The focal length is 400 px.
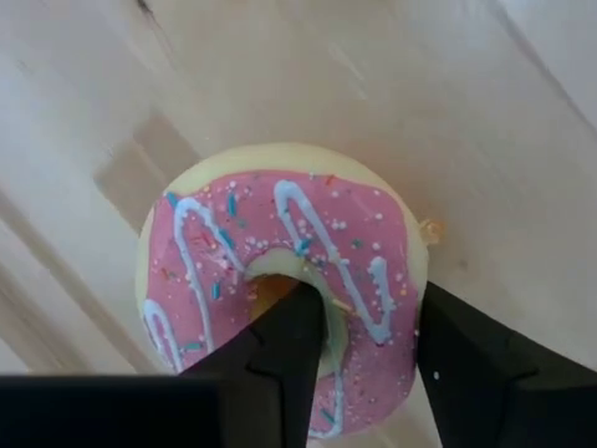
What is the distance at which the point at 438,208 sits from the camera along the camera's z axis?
0.389ft

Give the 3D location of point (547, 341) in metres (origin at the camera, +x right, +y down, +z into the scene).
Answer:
(0.078, 0.037, 0.120)

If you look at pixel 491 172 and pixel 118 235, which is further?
pixel 118 235

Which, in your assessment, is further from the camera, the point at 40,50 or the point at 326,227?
the point at 40,50

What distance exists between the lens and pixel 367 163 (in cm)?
12.1

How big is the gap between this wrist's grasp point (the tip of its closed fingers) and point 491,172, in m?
0.050

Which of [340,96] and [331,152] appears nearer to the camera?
[331,152]

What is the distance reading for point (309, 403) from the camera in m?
0.084

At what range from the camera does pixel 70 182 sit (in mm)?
150

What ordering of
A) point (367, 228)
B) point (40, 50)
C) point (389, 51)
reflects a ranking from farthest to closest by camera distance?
point (40, 50)
point (389, 51)
point (367, 228)

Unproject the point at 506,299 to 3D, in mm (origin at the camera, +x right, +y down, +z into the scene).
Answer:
(65, 23, 120)

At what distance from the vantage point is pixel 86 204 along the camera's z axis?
0.151 metres

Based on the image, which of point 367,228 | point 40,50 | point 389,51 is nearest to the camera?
point 367,228

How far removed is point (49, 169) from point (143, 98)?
0.047 m

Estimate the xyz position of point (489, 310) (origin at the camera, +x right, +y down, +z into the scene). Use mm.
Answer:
(60, 27, 122)

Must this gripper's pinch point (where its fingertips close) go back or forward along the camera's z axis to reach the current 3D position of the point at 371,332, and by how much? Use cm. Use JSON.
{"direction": "back", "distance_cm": 1.8}

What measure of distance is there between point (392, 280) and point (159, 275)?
5.7cm

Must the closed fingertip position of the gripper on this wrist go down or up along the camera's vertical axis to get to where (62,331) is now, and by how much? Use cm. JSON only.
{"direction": "down", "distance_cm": 2.5}

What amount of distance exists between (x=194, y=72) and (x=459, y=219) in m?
0.093

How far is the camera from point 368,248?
0.086m

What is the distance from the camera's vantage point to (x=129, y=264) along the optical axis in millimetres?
153

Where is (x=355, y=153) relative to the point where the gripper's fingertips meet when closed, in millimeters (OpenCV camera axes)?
(-2, -40, 13)

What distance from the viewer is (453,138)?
113mm

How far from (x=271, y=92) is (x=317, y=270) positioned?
61 millimetres

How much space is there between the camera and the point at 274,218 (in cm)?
9.0

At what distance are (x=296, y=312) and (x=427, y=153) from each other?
0.208 feet

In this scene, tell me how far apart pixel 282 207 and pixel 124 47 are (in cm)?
8.5
